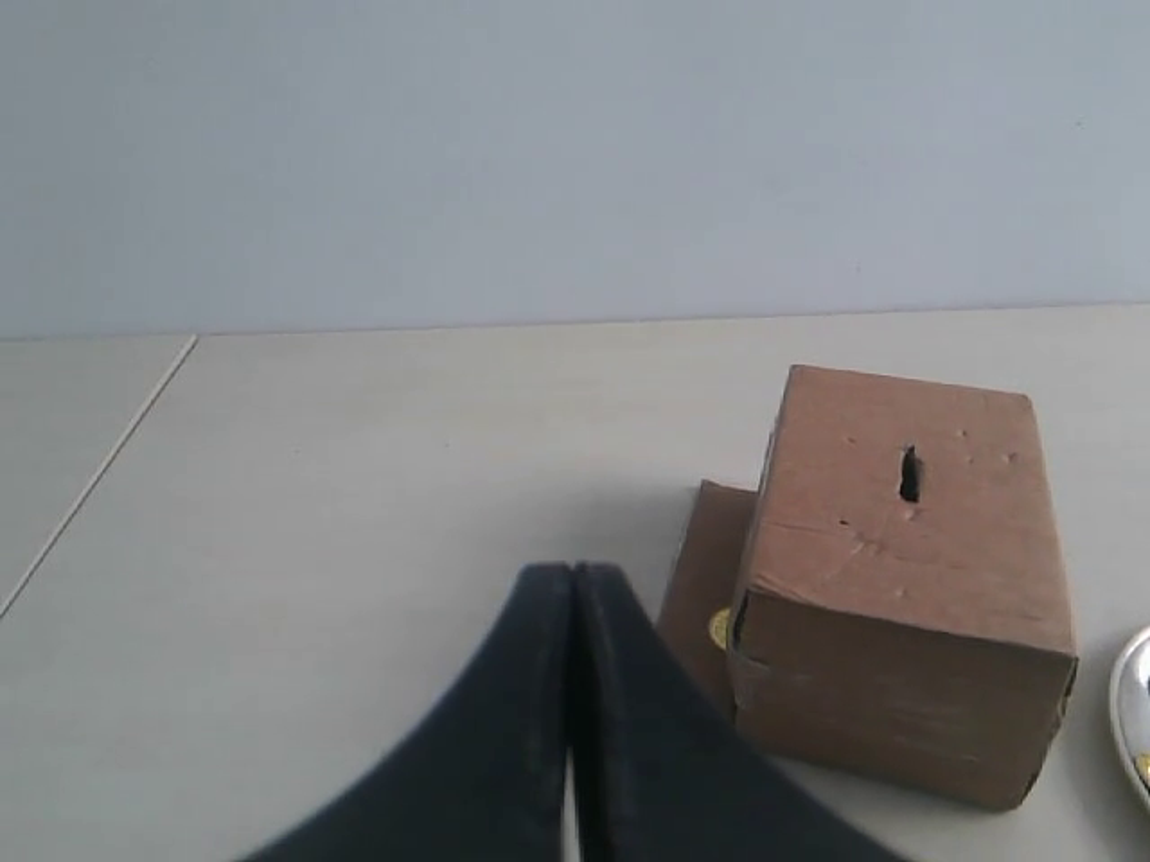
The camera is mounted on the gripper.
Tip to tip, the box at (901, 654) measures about 21.9 cm.
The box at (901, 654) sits 38.6 cm from the camera.
